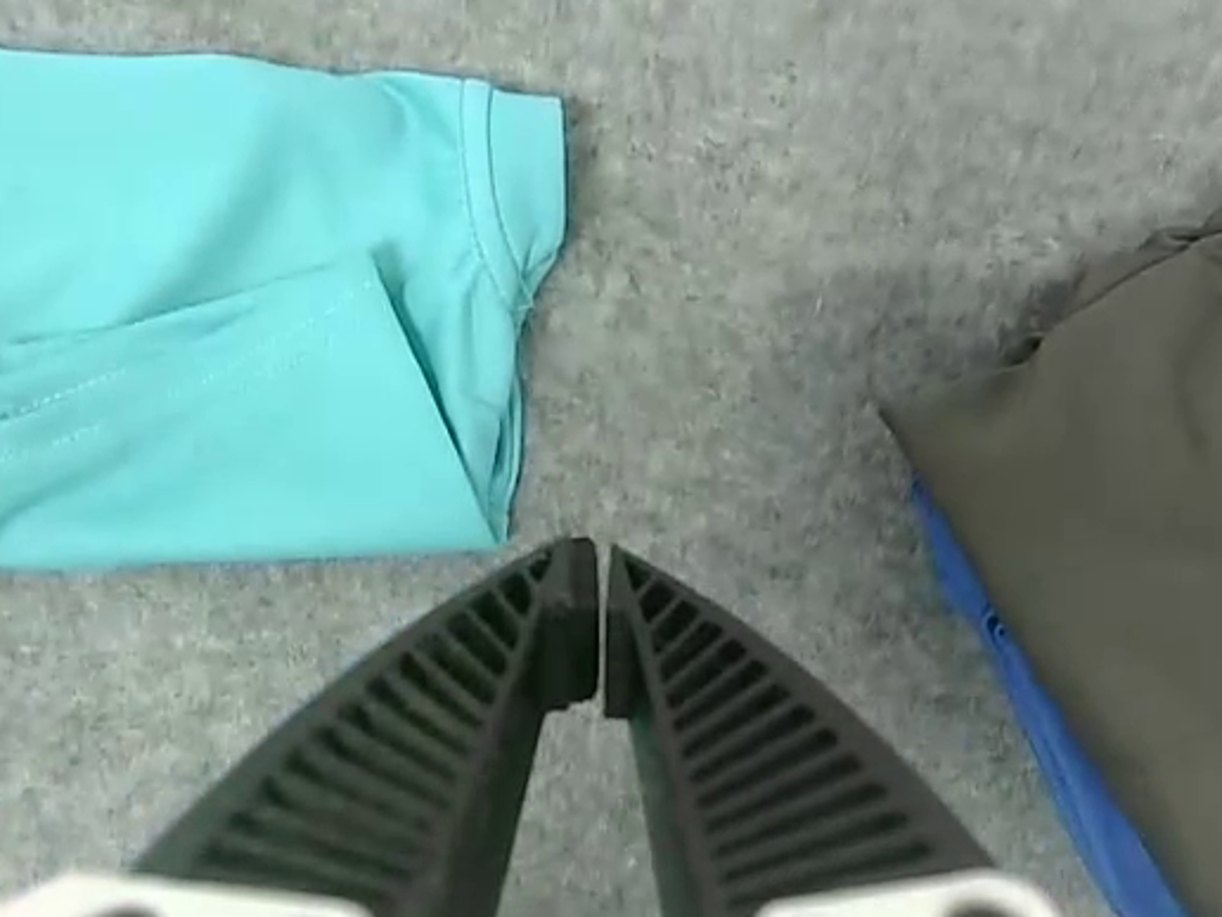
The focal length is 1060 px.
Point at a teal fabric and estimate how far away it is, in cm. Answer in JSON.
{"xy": [211, 295], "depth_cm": 28.4}
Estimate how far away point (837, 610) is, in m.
0.306
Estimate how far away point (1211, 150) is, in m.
0.351
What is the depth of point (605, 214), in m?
0.316
